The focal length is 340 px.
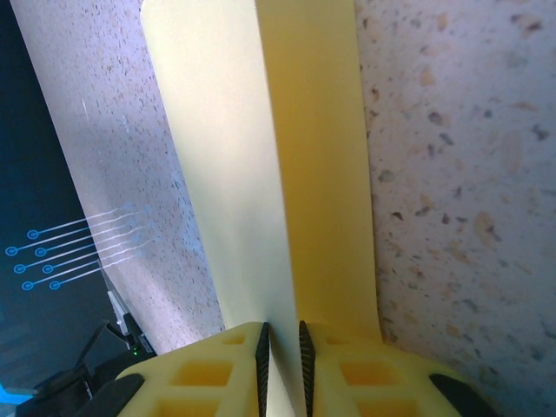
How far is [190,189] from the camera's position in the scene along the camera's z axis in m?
0.144

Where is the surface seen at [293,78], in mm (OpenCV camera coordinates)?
(3, -25, 65)

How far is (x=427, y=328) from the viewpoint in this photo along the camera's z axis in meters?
0.071

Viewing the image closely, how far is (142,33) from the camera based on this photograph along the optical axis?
0.141 metres

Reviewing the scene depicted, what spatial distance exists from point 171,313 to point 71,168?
0.399 meters

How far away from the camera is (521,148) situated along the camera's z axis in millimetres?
47

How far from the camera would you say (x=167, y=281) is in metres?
0.250

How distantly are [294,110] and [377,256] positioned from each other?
36 millimetres

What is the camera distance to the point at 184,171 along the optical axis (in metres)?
0.145

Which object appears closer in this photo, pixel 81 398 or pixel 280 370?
pixel 280 370

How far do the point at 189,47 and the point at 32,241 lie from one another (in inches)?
26.88

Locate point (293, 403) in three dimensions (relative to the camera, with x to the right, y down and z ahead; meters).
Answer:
(0.004, 0.056, 0.099)

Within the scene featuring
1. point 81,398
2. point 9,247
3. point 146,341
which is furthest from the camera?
point 9,247

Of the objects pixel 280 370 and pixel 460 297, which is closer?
pixel 460 297

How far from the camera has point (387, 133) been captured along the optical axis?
0.209 ft

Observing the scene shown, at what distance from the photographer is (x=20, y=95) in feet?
1.853

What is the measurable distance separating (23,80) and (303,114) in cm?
68.8

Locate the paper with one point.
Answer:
[261, 156]
